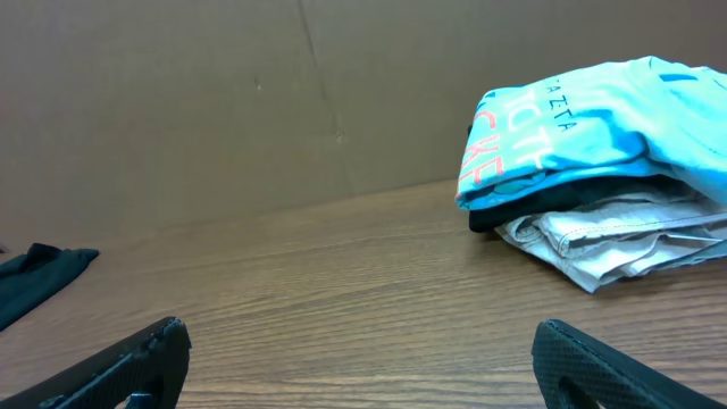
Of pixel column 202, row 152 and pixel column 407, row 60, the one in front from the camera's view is pixel column 407, row 60.
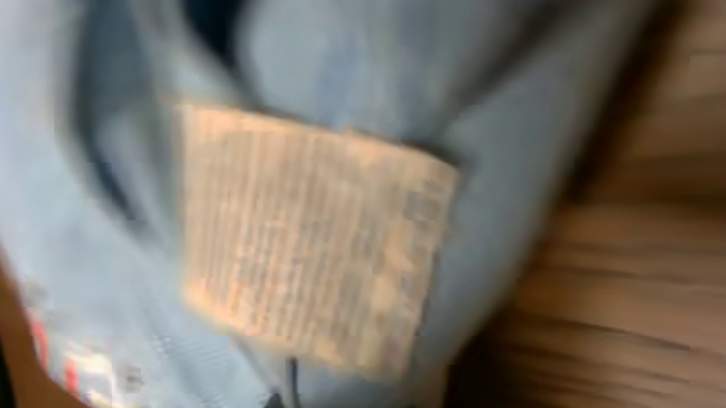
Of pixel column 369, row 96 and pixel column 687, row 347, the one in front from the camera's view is pixel column 369, row 96.
